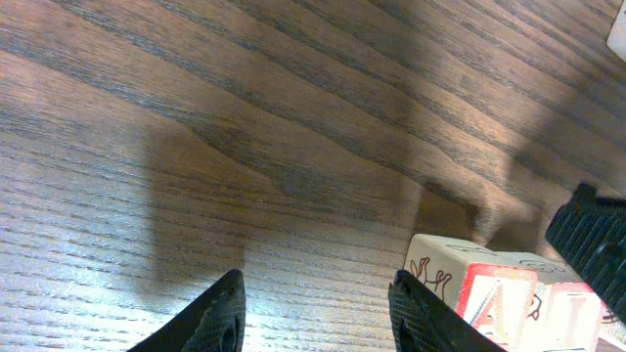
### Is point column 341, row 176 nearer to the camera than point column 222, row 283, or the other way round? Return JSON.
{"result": "point column 222, row 283"}

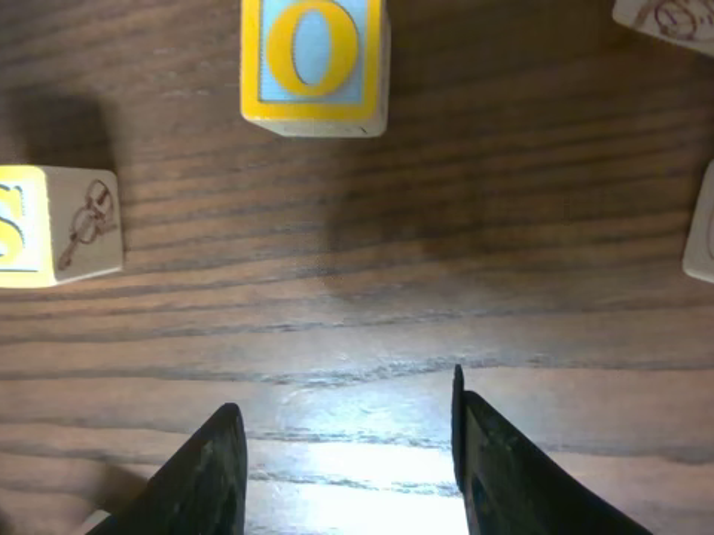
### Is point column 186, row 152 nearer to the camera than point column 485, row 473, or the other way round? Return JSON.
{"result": "point column 485, row 473"}

